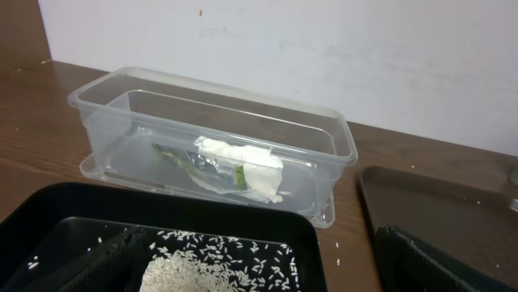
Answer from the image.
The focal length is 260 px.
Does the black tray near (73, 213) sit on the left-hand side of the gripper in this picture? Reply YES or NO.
YES
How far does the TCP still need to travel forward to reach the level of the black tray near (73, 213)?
about 140 mm
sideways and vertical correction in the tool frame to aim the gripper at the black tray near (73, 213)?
left 193 mm; down 108 mm
